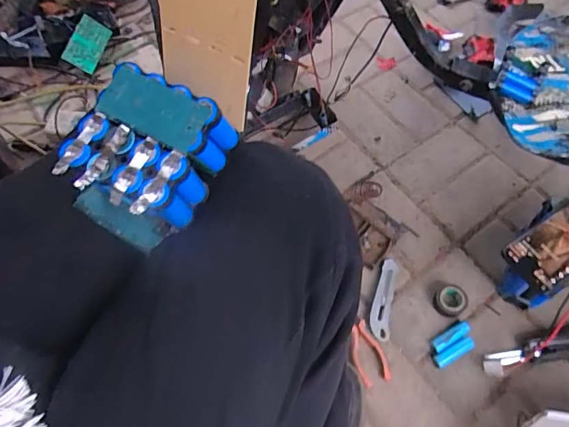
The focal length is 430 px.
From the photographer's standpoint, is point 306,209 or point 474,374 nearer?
point 306,209

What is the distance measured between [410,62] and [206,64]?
740 mm

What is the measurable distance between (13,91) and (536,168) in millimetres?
1086

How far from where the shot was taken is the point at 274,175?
32.1 centimetres

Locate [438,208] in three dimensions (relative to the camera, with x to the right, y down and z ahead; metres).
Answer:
(0.280, -0.009, 0.771)

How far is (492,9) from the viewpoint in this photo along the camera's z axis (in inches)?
40.04

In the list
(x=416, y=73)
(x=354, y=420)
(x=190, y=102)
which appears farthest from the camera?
(x=416, y=73)

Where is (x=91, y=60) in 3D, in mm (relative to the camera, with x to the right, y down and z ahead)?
(-414, -331, 954)

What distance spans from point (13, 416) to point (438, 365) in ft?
1.806

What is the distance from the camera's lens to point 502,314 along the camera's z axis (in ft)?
2.235

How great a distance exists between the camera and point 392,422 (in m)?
0.626

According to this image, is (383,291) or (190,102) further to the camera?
(383,291)

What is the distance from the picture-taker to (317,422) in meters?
0.407

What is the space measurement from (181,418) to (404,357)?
0.434m

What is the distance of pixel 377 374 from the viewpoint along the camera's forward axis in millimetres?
652

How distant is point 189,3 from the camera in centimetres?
27.3

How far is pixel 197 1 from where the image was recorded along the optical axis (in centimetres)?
26.9

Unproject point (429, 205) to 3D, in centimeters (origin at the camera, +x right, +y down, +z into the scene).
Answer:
(26.5, -1.6, 77.6)

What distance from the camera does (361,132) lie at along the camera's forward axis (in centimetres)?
85.4

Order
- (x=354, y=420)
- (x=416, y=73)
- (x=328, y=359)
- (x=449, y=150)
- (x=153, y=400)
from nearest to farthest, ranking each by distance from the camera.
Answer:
(x=153, y=400) < (x=328, y=359) < (x=354, y=420) < (x=449, y=150) < (x=416, y=73)

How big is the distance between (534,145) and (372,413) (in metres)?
0.462

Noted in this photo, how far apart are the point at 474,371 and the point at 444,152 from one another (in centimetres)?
40.2

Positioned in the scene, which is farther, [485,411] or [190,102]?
[485,411]
